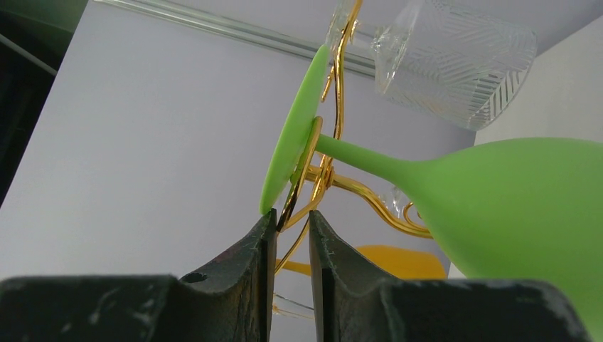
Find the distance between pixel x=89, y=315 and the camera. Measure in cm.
3.1 centimetres
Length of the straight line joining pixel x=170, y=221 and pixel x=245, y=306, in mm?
636 millimetres
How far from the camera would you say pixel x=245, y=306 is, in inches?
2.7 inches
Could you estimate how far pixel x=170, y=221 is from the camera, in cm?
64.4 centimetres
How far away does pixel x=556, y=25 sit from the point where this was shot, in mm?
464 millimetres
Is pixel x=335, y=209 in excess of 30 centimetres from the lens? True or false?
true
